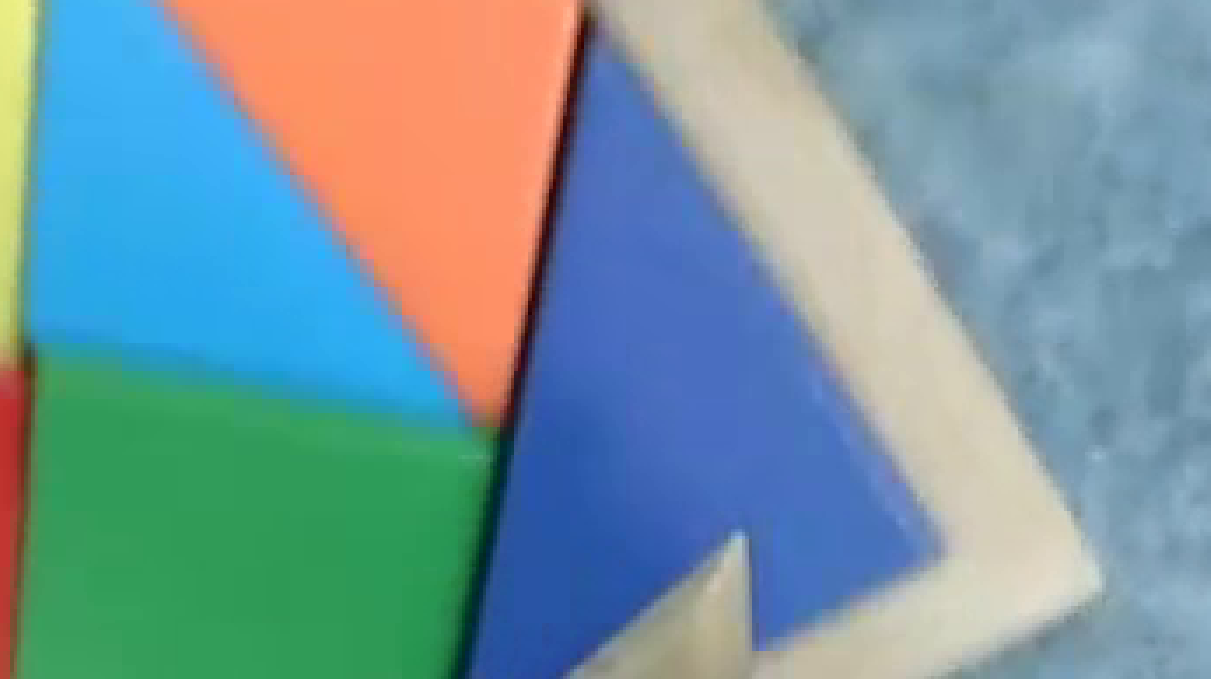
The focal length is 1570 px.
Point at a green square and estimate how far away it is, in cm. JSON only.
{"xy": [250, 561], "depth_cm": 12.5}
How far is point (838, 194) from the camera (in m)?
0.114
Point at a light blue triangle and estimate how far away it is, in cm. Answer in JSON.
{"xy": [180, 246], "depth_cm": 11.6}
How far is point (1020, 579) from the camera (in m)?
0.126
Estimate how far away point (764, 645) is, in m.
0.127
